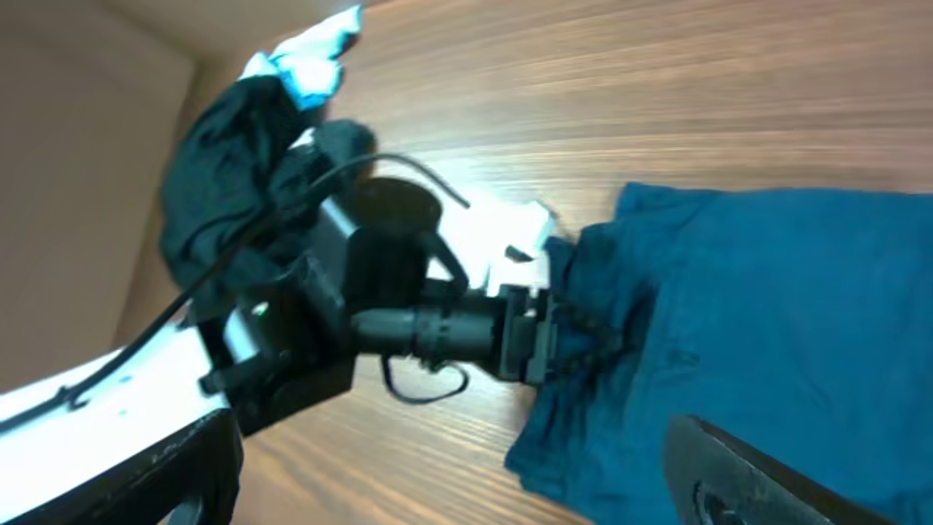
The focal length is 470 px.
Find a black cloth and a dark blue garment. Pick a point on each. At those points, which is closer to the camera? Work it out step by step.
Black cloth: pixel (238, 177), depth ≈ 56.9 cm
Dark blue garment: pixel (763, 286), depth ≈ 33.8 cm
Comparison: 33.8 < 56.9
Answer: dark blue garment
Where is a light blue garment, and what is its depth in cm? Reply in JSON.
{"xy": [302, 63], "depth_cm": 68.2}
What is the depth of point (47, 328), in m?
0.773
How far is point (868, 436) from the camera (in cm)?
29.0
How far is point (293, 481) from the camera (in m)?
0.547
